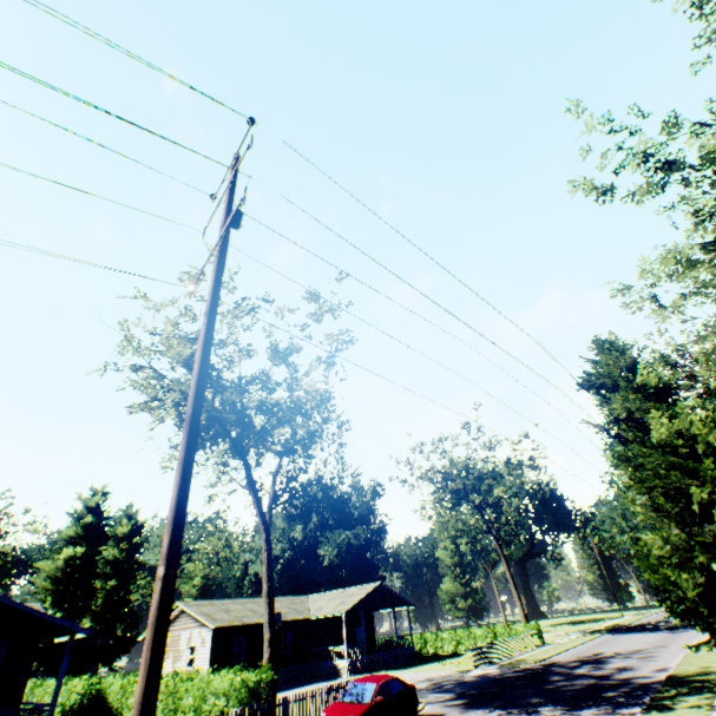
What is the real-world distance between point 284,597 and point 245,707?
28.7 m

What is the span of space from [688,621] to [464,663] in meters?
20.0

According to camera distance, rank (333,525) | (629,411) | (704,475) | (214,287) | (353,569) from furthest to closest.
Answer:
(333,525) → (353,569) → (629,411) → (704,475) → (214,287)

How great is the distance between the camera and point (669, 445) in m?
18.2

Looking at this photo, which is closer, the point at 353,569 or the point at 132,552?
the point at 353,569

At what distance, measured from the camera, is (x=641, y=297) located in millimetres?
21726

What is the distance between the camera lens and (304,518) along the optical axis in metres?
24.3

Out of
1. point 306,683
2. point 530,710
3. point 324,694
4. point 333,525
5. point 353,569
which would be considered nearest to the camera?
point 530,710

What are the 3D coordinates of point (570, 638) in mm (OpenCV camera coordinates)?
(21410, 28319, 38391)

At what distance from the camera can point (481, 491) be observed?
41621 millimetres

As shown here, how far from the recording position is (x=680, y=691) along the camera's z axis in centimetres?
1478

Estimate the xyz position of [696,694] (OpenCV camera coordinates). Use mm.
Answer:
(12620, 12533, 14206)

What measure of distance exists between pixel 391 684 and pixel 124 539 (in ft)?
206

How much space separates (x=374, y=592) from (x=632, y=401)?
101 ft

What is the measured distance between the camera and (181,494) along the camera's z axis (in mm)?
4009

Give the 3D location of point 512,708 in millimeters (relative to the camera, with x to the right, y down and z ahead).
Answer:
(6395, 14511, 15798)

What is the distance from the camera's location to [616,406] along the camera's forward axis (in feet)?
68.2

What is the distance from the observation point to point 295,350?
70.8 feet

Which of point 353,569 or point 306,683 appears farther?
point 353,569

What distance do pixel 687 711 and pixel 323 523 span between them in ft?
181

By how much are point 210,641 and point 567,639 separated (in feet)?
110

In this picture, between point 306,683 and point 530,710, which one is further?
point 306,683

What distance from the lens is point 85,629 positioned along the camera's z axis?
17.9m
